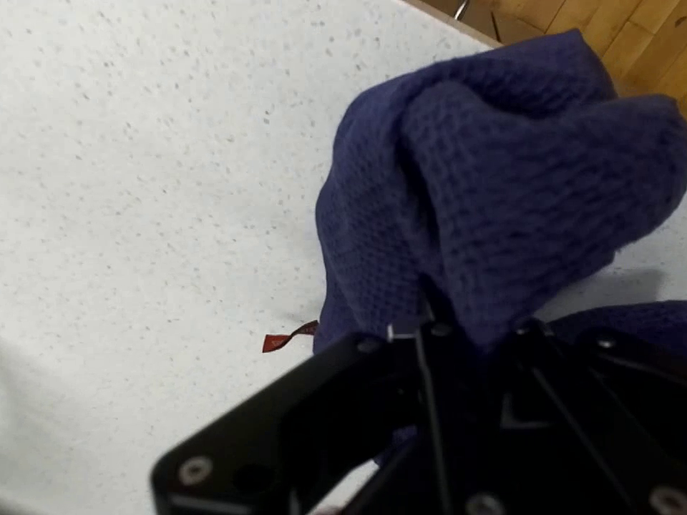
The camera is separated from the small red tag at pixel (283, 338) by 32.0 cm.
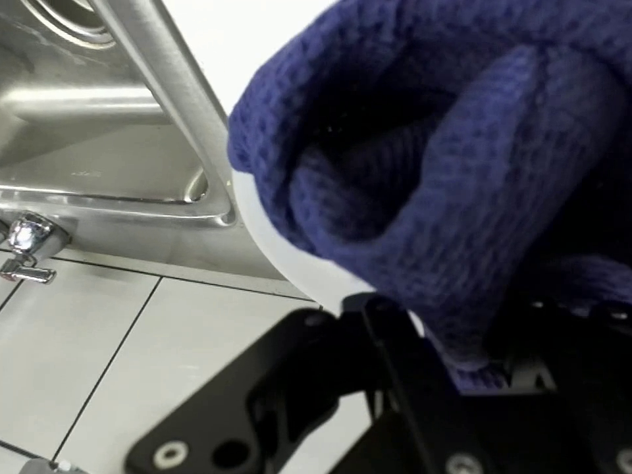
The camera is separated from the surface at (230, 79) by 25.6 cm.
